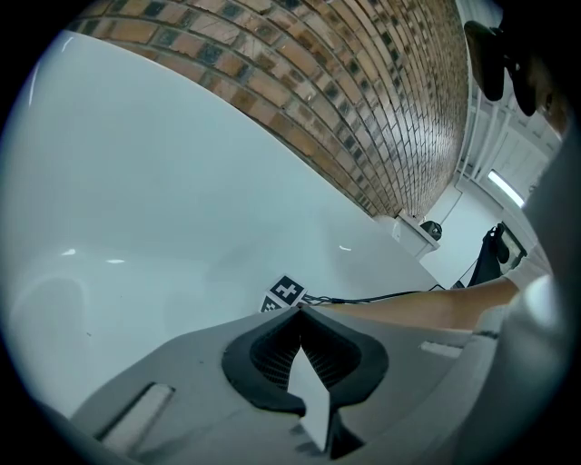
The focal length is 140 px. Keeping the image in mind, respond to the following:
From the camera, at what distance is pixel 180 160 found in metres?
0.214

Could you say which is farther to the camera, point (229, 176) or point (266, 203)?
point (266, 203)

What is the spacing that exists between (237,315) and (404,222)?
146.2cm

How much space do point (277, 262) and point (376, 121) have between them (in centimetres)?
64.1

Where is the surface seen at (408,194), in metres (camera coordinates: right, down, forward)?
(0.999, -0.334, 0.973)

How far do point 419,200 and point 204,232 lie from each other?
6.567 ft

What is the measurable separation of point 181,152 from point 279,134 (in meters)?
0.238

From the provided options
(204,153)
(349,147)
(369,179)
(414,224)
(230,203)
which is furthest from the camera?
(414,224)

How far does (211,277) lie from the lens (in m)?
0.339

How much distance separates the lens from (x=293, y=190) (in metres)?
0.393

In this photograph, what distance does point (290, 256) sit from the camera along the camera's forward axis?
469 millimetres

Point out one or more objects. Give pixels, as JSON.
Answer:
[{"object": "brick wall", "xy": [345, 92]}]

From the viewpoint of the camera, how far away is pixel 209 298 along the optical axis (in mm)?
315

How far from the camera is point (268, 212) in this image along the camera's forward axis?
1.290ft

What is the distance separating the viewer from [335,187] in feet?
1.785

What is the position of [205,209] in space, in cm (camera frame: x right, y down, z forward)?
(-21.8, -5.8, 30.1)

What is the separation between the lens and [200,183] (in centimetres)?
26.7

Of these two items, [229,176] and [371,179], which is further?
[371,179]
